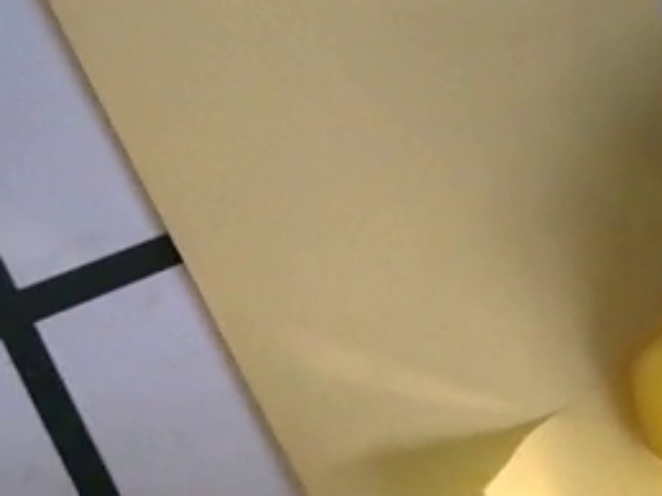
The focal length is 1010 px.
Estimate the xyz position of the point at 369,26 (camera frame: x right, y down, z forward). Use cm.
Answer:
(0.5, -3.0, 14.2)

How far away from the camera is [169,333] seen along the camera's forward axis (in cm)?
11.4

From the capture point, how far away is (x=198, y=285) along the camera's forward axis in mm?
118

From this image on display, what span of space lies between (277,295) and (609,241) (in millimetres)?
54

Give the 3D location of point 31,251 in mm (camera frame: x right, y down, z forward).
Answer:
(-32, 1, 111)

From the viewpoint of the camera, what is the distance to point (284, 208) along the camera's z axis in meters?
0.126

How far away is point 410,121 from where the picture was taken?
5.49 inches

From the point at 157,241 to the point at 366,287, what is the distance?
2.7cm

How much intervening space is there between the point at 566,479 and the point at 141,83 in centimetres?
7.3

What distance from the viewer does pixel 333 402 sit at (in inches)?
4.71

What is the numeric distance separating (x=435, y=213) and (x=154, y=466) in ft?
0.169

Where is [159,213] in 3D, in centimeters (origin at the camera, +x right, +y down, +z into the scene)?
(-2.0, -0.4, 11.9)

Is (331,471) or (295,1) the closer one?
(331,471)

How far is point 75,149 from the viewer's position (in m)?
0.117

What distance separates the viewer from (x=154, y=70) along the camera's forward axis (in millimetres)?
125

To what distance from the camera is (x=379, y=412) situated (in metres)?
0.122

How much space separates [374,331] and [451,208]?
22mm

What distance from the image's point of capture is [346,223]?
0.129m

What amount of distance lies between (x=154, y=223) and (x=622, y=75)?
8.3 cm
